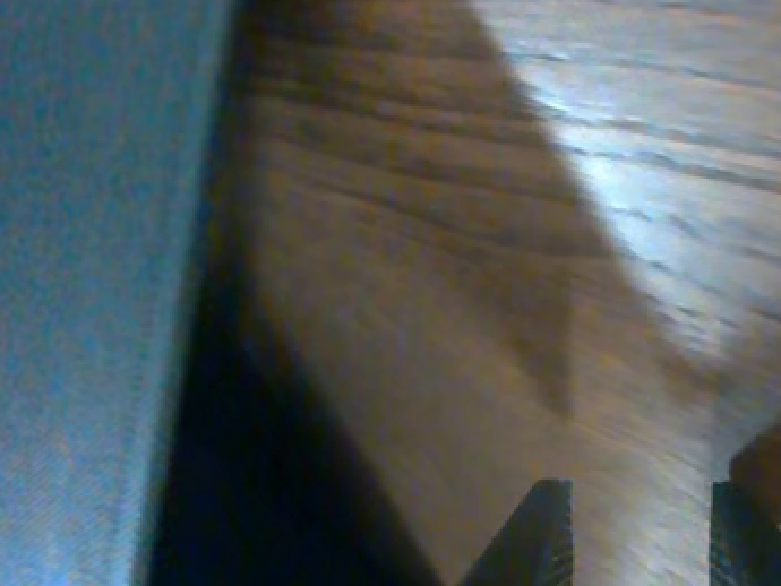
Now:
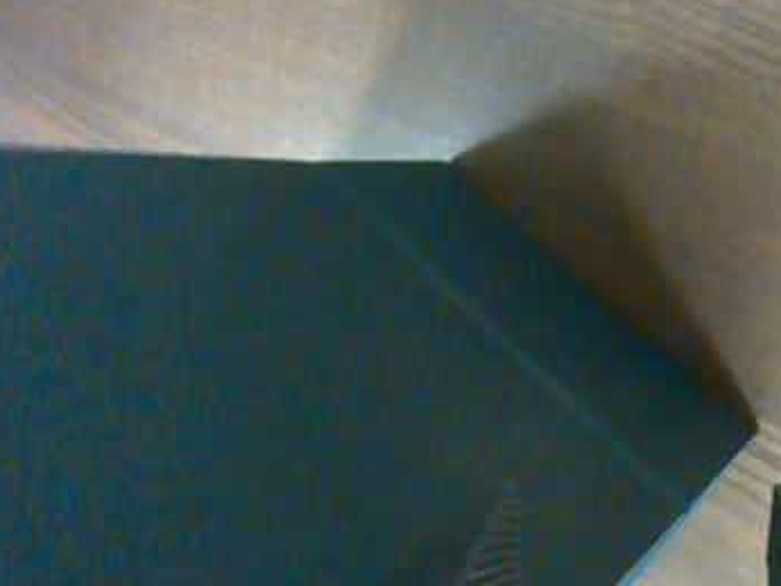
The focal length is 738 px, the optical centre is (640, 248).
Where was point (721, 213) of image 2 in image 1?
[326, 408]
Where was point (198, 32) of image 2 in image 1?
out of view
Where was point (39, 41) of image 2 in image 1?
out of view
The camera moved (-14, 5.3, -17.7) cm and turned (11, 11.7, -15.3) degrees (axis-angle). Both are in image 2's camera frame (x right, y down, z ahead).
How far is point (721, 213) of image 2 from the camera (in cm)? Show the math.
Match in image 1: (326, 408)
Lens distortion: small
Without the rotation = (326, 408) rotated by (-11, -11.7, 15.3) degrees = (45, 464)
Shift in x = 45 - 721 = -676 px
Pixels from centre = 45 - 640 = -595 px
Depth = (focal length · move right - pixels from centre · move ahead) / shift = (738 · (-14) - (-595) · (-17.7)) / (-676) = (-10332 - 10531.5) / (-676) = -20863.5 / (-676) = 30.9 cm
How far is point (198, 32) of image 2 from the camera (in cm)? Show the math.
Match in image 1: out of view, so can't triangulate
Estimated depth ≈ 45.0 cm
